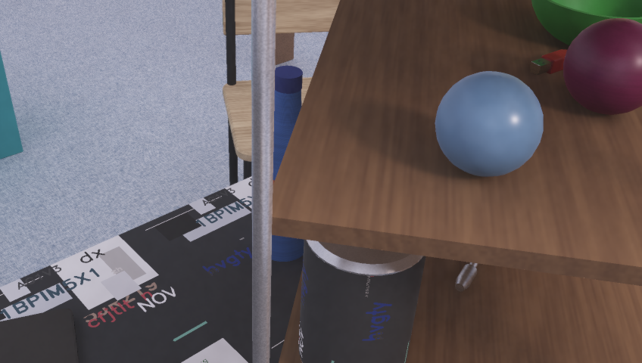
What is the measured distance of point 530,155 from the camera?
1.105ft

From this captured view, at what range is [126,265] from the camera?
78.8 cm

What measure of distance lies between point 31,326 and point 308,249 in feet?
1.375

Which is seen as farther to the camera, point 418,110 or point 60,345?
point 60,345

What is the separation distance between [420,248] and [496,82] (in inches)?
3.47

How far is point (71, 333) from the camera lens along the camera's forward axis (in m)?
0.684

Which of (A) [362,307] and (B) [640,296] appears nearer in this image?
(A) [362,307]

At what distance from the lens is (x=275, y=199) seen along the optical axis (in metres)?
0.330

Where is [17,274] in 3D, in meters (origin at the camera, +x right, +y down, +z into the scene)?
(-0.889, 0.272, 2.011)

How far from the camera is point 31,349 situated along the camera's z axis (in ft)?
2.182

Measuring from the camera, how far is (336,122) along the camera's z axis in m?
0.394

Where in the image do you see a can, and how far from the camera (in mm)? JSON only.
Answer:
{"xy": [357, 303], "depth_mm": 393}

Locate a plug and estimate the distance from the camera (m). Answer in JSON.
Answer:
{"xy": [549, 63], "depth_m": 0.457}

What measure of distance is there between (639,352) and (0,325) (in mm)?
584

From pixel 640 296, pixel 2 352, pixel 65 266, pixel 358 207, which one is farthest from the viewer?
pixel 65 266

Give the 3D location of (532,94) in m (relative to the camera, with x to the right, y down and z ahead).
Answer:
(0.103, -0.043, 0.334)

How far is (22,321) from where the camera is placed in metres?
0.694

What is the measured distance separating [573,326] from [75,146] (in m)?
2.376

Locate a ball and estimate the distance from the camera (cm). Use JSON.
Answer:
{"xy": [606, 66], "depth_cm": 38.5}

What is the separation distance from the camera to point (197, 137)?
2689 millimetres
